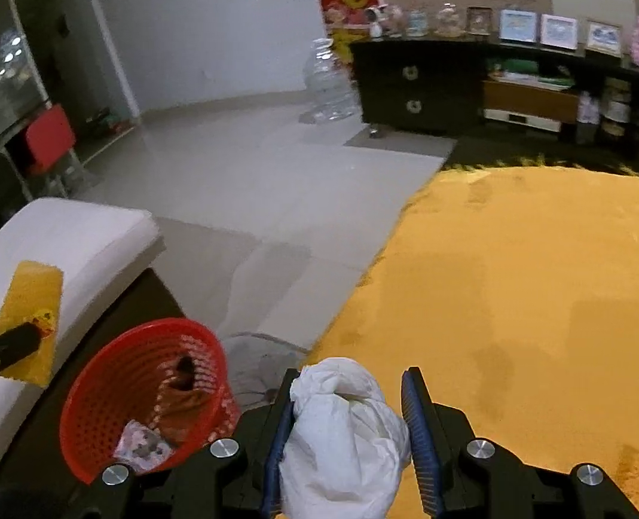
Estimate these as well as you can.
Query: Distance between the yellow table seen at (624, 316) and the crumpled white tissue seen at (344, 442) please
A rough figure will do.
Result: 0.33 m.
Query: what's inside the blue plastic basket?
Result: The basket is red, not blue, and it holds a brown item and a crumpled whitish wrapper or tissue.
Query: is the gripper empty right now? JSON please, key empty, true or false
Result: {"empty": false}
Query: depth from camera for the crumpled white tissue seen at (344, 442)
A rough figure will do.
Result: 0.08 m.
Query: Tell me the distance from the camera to the yellow table seen at (624, 316). A rough figure will do.
Result: 0.25 m.
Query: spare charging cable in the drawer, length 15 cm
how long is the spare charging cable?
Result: 15 cm
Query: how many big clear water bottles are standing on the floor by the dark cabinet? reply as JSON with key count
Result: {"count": 1}
